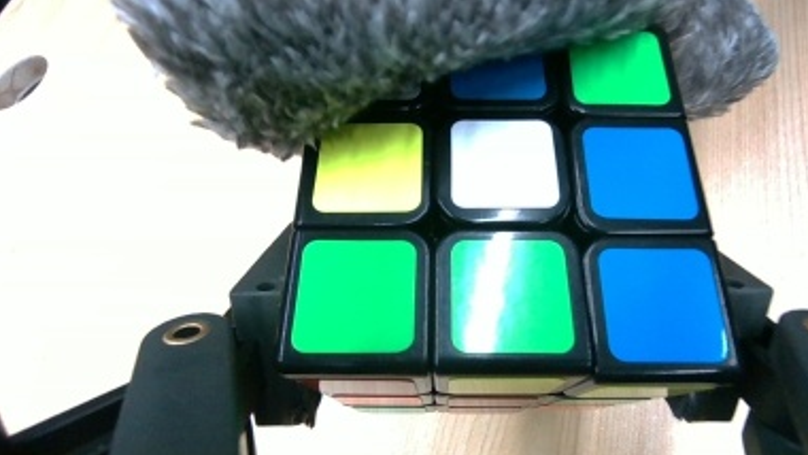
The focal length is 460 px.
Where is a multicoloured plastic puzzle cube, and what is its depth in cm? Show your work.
Position in the image: (507, 288)
Edge pixels: (288, 290), (704, 204)
Size in the image = √((704 − 288)² + (290 − 204)²) = 425 px
Physical size ≈ 6.7 cm
Distance = focal length × physical size ÷ size in the image = 460 × 6.7 ÷ 425 = 7.3 cm
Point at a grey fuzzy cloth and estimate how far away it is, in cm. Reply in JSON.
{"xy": [275, 64], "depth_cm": 7.5}
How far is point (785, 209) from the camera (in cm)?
15.9
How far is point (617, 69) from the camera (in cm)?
8.3
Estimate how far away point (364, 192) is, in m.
0.075
